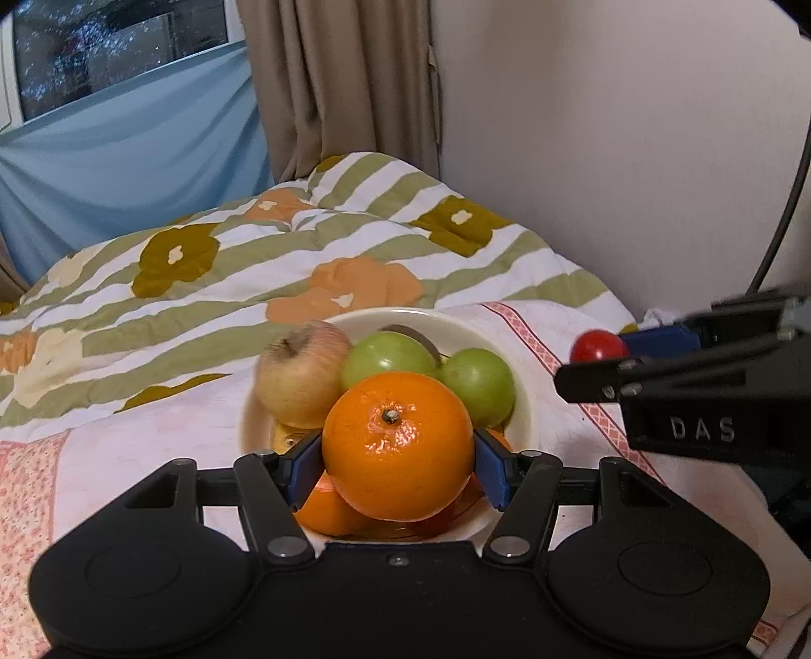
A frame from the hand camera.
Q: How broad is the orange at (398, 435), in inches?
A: 2.1 inches.
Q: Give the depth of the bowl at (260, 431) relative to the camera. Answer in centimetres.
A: 24.1 centimetres.
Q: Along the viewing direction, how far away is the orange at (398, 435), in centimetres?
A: 12.2 centimetres.
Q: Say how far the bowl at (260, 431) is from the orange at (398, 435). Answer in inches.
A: 6.0 inches.
